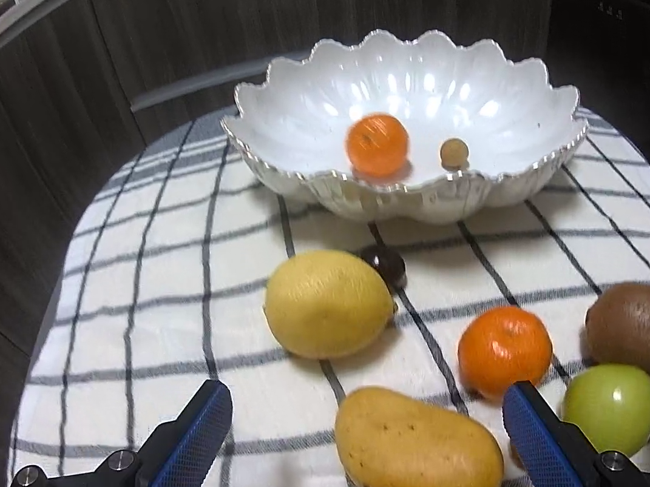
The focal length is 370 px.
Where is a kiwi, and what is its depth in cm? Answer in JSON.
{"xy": [635, 328], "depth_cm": 14.6}
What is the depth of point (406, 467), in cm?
12.7
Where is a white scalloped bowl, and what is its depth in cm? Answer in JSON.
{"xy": [528, 173], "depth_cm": 18.9}
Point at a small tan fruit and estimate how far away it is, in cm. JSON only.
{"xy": [453, 152], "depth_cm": 27.1}
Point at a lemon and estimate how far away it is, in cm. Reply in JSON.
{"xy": [328, 303], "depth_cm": 16.4}
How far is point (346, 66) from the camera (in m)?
0.347
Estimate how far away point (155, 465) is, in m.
0.065
